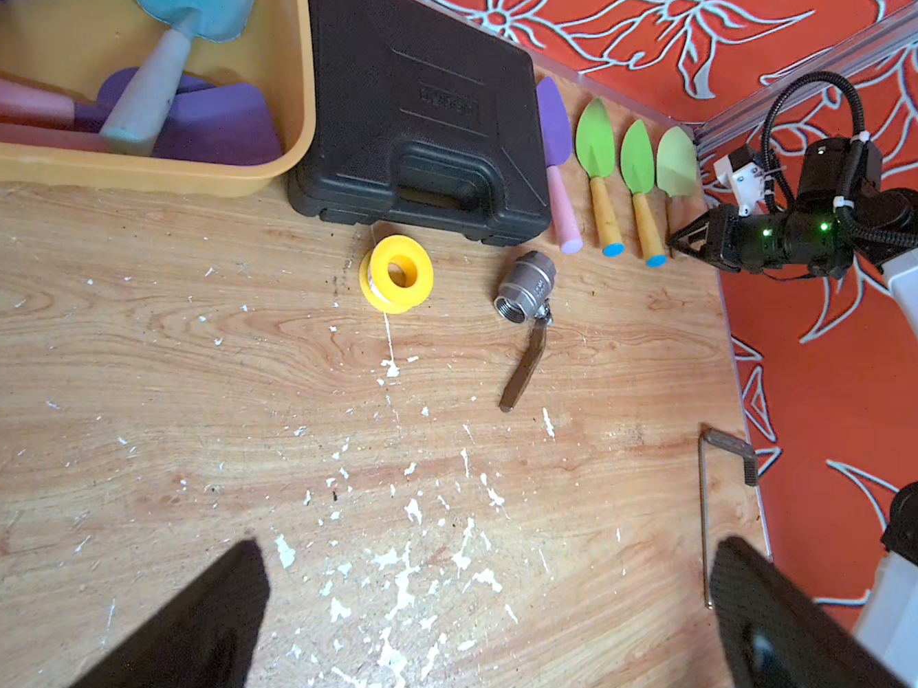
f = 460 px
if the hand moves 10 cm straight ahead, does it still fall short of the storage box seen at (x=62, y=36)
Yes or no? yes
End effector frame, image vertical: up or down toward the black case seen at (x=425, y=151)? up
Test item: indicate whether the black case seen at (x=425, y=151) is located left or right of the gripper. left
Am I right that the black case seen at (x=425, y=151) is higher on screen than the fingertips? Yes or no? yes
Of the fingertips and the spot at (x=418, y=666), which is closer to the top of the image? the fingertips
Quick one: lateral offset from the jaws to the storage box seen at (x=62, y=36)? left by 27.7 cm
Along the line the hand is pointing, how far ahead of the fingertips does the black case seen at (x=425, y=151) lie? around 32.5 cm
